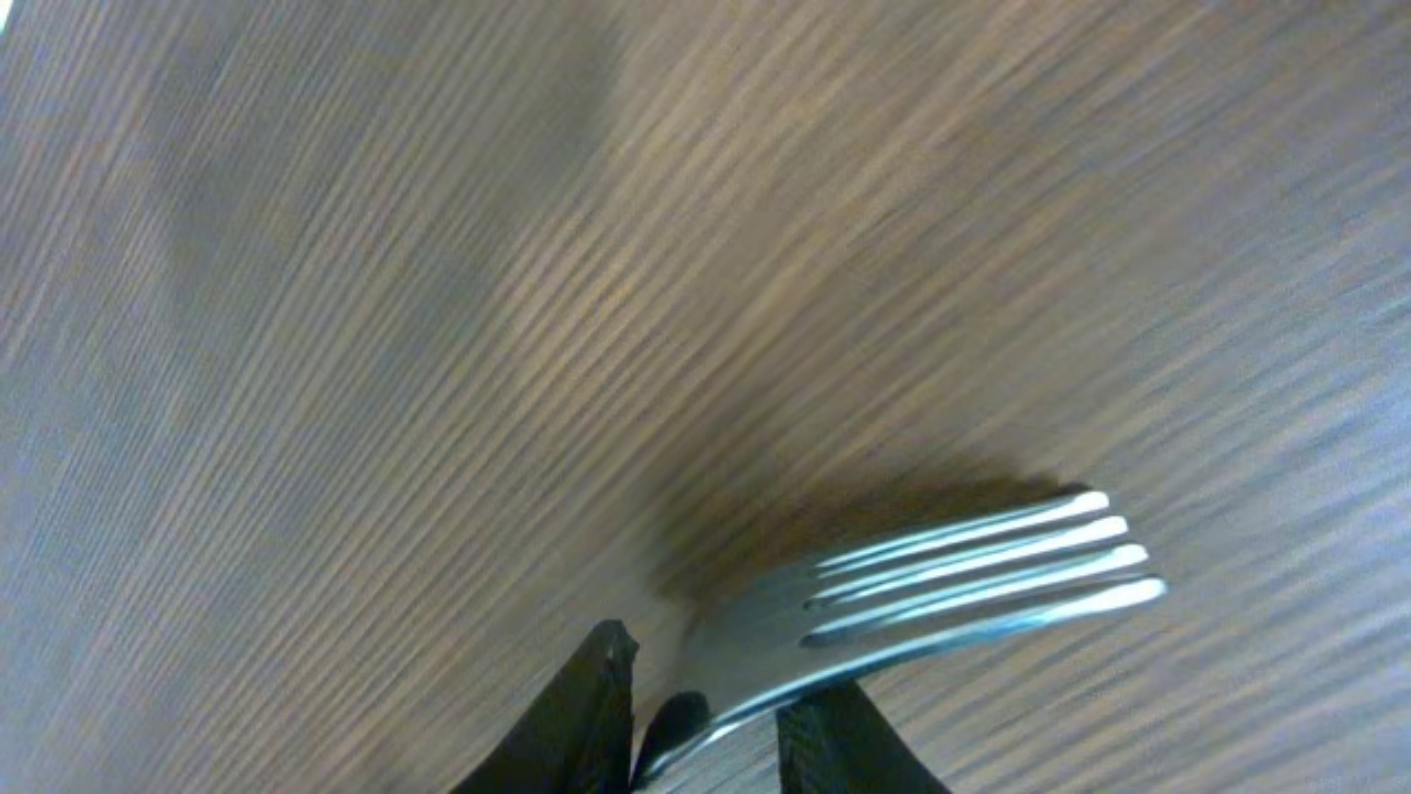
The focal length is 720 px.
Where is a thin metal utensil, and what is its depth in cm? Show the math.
Location: (942, 587)
Edges: (674, 690), (1125, 526)
Size in the image = √((1125 - 674)² + (690 - 526)²) = 480 px
True size ≈ 6.1 cm
Distance from the camera = focal length × true size / size in the image = 720 × 6.1 / 480 = 9.2 cm
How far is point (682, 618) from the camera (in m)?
0.103
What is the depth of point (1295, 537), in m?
0.076
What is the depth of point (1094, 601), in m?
0.083
